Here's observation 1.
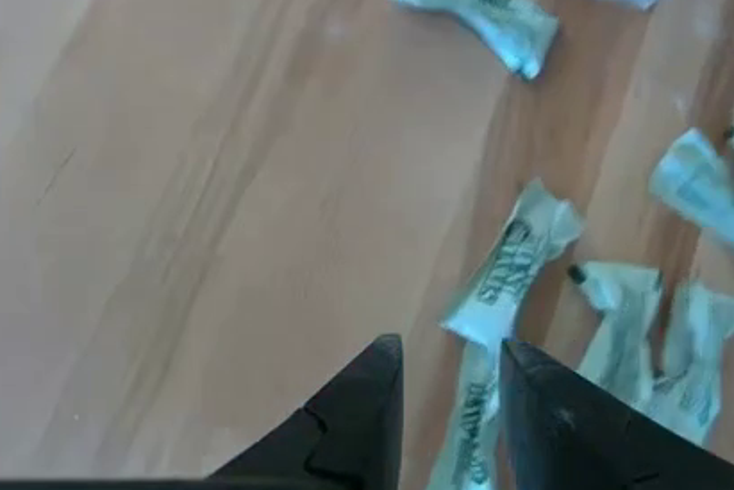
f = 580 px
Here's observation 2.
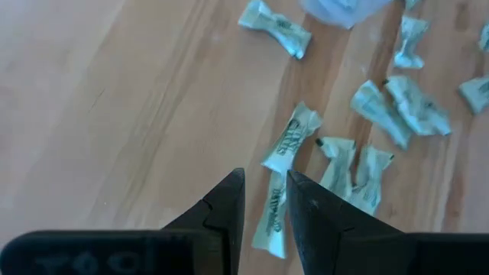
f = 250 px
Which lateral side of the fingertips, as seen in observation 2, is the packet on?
right
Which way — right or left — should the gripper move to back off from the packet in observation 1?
left
